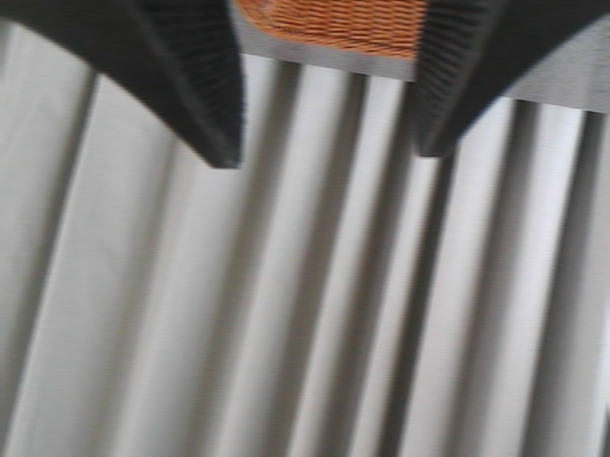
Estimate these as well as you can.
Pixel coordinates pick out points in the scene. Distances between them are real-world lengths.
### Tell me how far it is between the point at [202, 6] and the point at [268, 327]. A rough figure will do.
683 mm.

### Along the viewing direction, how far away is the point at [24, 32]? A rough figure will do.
844 mm.

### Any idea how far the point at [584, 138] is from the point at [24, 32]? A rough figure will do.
783 mm.

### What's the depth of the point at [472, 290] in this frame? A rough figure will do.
736 mm.

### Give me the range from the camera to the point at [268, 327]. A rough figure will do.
756 mm.

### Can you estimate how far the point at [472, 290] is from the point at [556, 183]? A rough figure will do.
172 mm.

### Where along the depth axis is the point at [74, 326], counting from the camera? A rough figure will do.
764 mm.

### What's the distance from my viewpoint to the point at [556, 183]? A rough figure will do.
737 mm.

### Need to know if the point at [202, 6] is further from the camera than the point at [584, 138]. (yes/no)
No.

